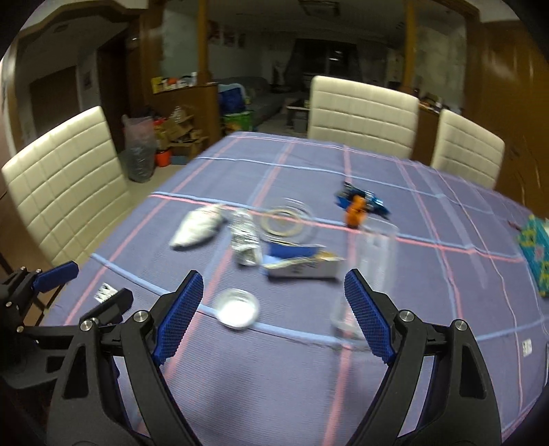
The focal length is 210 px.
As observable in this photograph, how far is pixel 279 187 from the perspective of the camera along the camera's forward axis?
0.37 meters

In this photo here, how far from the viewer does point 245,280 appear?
22.3cm

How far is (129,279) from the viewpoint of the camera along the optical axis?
0.688 feet

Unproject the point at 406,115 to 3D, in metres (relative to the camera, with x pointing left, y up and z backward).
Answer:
(-0.462, 0.367, -0.568)

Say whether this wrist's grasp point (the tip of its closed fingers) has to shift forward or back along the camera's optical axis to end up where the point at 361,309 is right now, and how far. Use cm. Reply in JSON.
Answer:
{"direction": "back", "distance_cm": 3.8}

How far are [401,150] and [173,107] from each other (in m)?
2.40

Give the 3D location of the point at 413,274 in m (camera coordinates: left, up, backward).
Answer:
(-0.181, -0.070, -0.224)

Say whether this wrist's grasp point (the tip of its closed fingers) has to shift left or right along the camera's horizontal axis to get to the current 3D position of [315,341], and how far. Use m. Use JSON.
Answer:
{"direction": "right", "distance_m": 0.037}

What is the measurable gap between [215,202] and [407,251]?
30.4cm

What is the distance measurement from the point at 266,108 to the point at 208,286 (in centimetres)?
385.2

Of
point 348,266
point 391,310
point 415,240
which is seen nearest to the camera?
point 391,310

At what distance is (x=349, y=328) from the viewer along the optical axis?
0.583 feet

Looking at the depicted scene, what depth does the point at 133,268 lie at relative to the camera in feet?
0.73

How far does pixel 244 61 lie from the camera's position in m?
3.84

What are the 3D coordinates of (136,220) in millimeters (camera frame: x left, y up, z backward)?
(227, 0, -294)

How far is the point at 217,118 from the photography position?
84.14 inches

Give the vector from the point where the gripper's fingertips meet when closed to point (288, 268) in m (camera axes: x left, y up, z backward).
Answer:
(-0.013, -0.013, -0.085)

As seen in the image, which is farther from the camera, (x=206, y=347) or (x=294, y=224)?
(x=294, y=224)

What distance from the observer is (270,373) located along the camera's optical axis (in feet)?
0.48

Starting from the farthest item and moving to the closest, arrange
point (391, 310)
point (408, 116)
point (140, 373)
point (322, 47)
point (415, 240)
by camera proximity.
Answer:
point (322, 47), point (408, 116), point (415, 240), point (391, 310), point (140, 373)

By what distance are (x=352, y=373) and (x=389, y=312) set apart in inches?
4.65

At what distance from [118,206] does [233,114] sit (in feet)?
7.33

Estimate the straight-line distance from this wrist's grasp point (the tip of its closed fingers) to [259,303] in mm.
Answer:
88

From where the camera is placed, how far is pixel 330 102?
62.4 cm

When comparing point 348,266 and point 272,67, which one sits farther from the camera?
point 272,67
